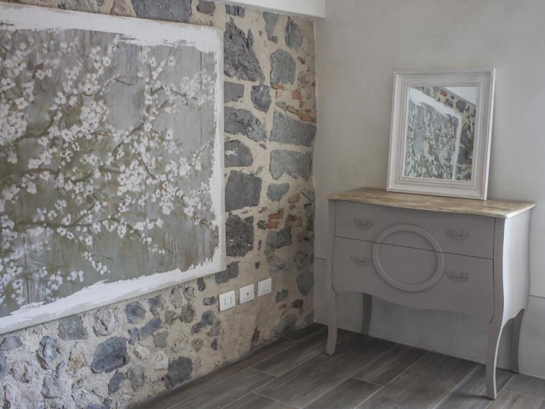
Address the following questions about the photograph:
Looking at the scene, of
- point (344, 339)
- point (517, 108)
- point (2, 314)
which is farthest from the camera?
point (344, 339)

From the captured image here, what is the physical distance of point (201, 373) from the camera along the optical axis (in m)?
3.09

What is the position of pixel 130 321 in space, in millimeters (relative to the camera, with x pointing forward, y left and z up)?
(2693, 654, -536)

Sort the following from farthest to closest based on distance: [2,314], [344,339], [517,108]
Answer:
1. [344,339]
2. [517,108]
3. [2,314]

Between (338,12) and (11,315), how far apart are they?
2458 mm

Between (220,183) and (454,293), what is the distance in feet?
4.19

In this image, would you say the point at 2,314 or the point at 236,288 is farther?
the point at 236,288

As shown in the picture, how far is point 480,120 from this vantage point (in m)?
3.00

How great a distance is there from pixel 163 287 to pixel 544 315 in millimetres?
1924

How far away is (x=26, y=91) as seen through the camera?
7.25ft

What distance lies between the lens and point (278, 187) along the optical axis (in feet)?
11.3

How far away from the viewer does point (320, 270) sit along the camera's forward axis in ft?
12.4

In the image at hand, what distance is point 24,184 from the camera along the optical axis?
7.33 feet

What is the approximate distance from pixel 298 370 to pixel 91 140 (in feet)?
5.33

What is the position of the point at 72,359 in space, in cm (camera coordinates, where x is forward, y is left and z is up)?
(248, 85, -66)

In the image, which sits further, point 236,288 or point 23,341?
point 236,288

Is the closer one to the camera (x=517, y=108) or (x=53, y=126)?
(x=53, y=126)

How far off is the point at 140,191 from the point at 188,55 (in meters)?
0.69

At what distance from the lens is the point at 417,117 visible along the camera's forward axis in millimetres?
3220

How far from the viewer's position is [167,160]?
2729 mm

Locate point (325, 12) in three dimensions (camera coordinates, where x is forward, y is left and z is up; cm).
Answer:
(356, -32, 117)

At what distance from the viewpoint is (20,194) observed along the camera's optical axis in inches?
87.6

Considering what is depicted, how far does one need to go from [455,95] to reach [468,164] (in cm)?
37
